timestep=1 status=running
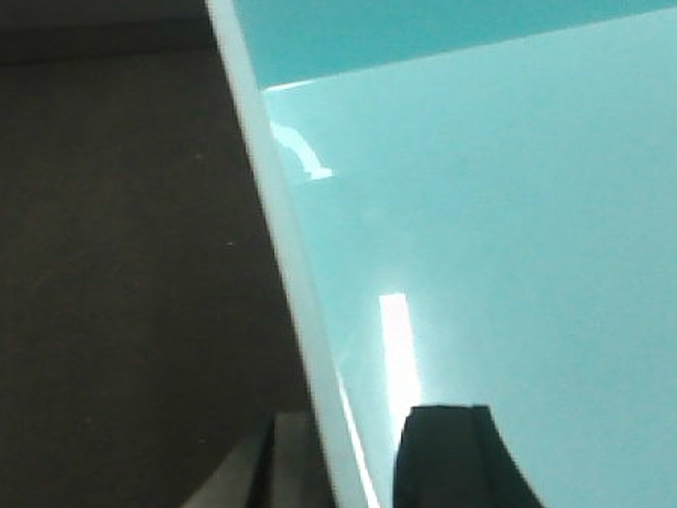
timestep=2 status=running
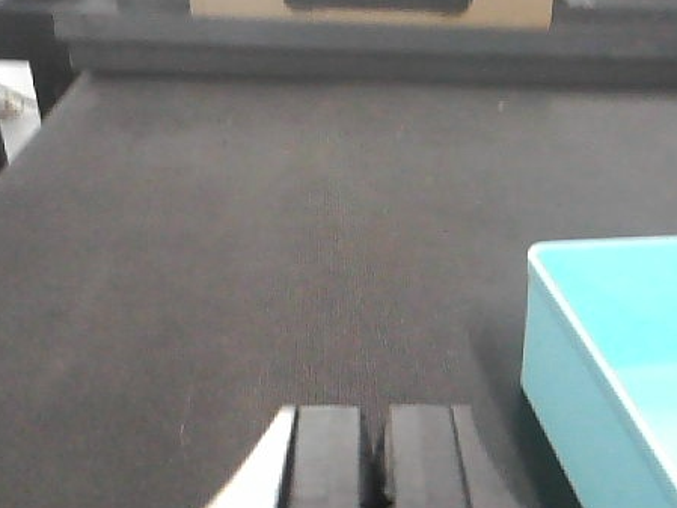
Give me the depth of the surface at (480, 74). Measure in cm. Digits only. 95.1
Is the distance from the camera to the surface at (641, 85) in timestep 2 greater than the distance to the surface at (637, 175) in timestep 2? Yes
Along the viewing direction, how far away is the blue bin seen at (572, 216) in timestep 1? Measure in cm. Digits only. 22.2
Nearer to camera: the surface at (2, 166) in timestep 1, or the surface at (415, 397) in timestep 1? surface at (415, 397) in timestep 1
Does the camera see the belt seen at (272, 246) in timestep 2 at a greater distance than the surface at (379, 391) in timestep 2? Yes
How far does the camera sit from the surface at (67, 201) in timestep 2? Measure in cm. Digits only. 69.1
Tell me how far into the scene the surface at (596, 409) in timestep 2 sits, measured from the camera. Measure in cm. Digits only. 37.5
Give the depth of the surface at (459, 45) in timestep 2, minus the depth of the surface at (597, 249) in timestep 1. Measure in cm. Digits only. 71.3
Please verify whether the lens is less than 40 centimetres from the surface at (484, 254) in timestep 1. Yes
